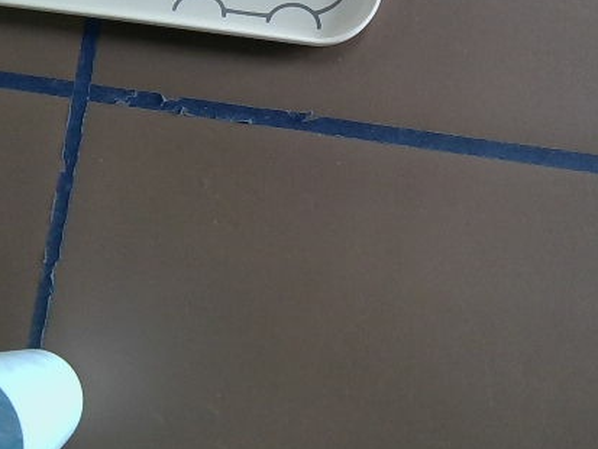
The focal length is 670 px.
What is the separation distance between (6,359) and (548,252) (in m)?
0.282

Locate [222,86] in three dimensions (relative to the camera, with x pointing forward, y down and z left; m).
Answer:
(0.377, -0.078, 0.044)

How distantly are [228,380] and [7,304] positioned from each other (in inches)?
5.26

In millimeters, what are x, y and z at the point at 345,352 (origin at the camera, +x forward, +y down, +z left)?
(370, 69, -25)

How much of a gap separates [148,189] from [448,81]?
17.8cm

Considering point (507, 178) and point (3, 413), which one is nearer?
point (507, 178)

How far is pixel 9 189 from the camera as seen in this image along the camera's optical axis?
0.392m

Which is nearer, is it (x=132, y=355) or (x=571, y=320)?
(x=571, y=320)

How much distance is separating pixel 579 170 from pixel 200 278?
21.6cm

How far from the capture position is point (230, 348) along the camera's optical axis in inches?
14.85

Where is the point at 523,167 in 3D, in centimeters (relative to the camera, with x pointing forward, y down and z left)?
(35.7, -3.1, -12.2)

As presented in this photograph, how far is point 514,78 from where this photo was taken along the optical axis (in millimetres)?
358

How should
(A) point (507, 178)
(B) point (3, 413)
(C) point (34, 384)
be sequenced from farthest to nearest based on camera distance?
(B) point (3, 413) → (A) point (507, 178) → (C) point (34, 384)

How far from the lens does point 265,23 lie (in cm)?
37.2

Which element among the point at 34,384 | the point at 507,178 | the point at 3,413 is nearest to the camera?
the point at 34,384

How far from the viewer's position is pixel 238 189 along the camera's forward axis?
1.234ft

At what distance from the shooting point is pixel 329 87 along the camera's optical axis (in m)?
0.369

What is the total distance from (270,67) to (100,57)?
0.099 meters

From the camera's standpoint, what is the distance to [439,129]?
1.190 ft

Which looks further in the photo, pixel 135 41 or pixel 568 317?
pixel 135 41

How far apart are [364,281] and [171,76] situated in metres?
0.159

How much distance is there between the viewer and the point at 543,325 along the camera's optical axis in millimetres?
357

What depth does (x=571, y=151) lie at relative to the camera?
0.354m
